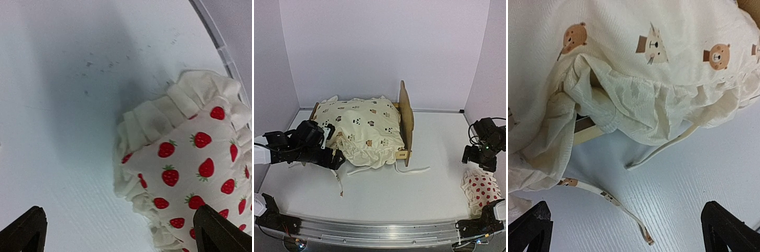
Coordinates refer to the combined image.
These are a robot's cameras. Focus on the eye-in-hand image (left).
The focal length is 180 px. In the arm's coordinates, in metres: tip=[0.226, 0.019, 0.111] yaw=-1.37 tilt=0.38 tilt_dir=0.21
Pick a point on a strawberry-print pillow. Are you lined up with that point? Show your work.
Strawberry-print pillow: at (194, 168)
Spot straight below the gripper: (121, 167)
Offset right in the picture ≈ 0.070 m
Offset up in the picture ≈ 0.005 m
Picture right, in the arm's axes = (cos(yaw), sin(yaw)) = (cos(-1.37), sin(-1.37)) = (0.199, -0.980)
Picture up, in the arm's axes = (-sin(yaw), cos(yaw)) = (0.980, 0.199)
Move = offset right · picture right + offset up · picture up = 0.070 · (0.199, -0.980) + 0.005 · (0.980, 0.199) = (0.019, -0.068) m
New position = tip + move = (0.226, 0.019) + (0.019, -0.068) = (0.245, -0.049) m
Distance to move = √(0.019² + (-0.068)²) = 0.071 m
Lined up (within 0.02 m)? 0.071 ≥ 0.02, so no
